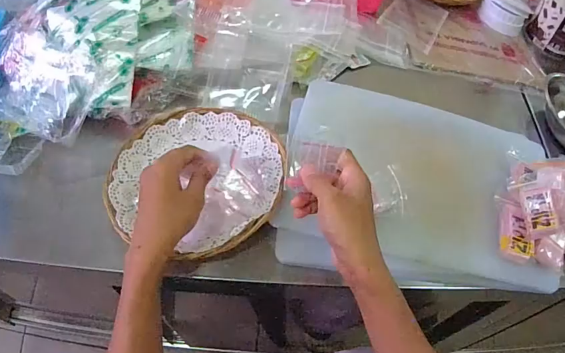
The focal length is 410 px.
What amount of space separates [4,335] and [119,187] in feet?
3.759

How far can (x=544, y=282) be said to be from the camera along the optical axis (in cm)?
39.6

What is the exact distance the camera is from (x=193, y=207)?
1.241 feet

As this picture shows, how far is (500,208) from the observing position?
43.4cm

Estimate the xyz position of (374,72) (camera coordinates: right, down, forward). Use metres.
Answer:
(0.139, -0.160, 0.604)

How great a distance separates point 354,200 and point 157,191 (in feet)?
0.569

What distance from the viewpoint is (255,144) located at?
0.482 m

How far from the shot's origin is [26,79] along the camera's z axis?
0.491 metres

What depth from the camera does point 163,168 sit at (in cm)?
36.5

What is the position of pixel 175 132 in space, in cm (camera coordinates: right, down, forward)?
(-13.3, -5.6, 50.0)

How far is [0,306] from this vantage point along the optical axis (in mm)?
1007

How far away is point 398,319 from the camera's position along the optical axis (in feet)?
1.069

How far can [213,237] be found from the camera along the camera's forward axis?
1.351ft

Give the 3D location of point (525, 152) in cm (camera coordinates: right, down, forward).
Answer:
(32.5, -3.9, 48.3)
